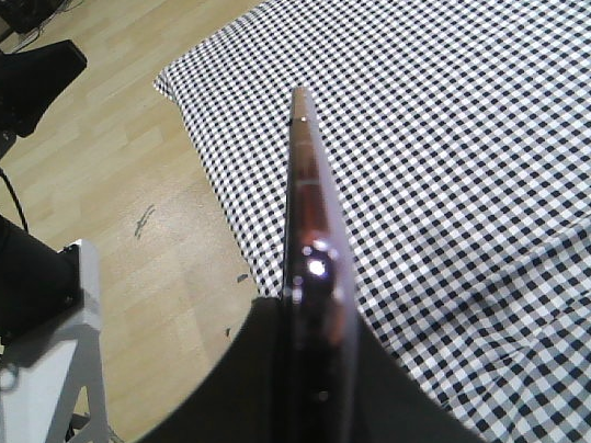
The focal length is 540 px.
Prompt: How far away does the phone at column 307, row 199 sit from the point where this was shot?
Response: approximately 11.0 cm

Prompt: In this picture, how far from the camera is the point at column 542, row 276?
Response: approximately 64.1 cm

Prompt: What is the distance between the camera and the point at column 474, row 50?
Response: approximately 86.3 cm

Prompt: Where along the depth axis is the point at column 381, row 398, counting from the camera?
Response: approximately 8.1 cm

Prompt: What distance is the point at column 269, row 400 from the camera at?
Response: approximately 8.2 cm

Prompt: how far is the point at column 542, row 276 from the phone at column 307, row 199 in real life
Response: approximately 60.9 cm

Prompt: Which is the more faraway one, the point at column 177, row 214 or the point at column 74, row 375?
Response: the point at column 177, row 214

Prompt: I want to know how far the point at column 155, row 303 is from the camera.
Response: approximately 155.1 cm

